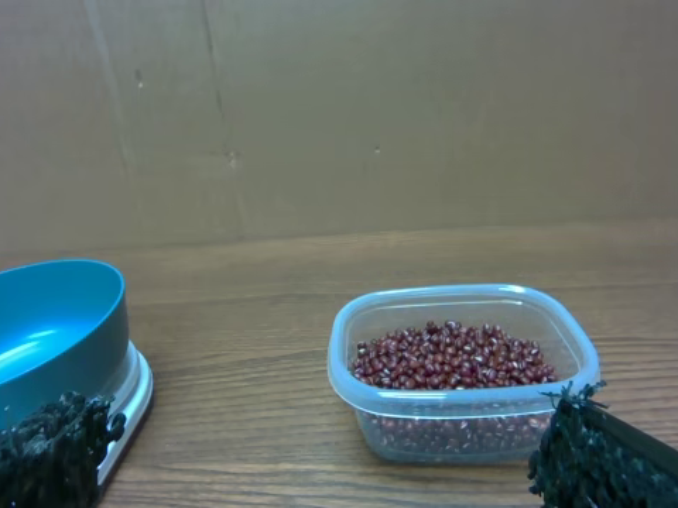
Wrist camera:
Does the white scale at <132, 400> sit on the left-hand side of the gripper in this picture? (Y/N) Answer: Y
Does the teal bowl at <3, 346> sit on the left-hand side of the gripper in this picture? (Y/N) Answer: Y
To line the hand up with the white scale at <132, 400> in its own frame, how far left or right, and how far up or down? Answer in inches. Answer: 5.9 inches to the left, 6.7 inches down
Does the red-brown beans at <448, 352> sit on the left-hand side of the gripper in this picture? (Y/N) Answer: N
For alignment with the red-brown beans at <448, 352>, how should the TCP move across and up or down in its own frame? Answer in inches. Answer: 3.1 inches to the right, 4.7 inches down
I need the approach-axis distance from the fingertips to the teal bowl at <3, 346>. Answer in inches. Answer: 9.0 inches
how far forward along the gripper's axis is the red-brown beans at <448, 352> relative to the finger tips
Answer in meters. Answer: 0.184 meters
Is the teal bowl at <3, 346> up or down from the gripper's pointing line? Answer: down
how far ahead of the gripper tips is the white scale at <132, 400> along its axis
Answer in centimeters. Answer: 18.9 centimeters
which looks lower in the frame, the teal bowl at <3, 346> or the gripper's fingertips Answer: the gripper's fingertips
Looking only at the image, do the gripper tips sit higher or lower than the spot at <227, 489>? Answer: higher
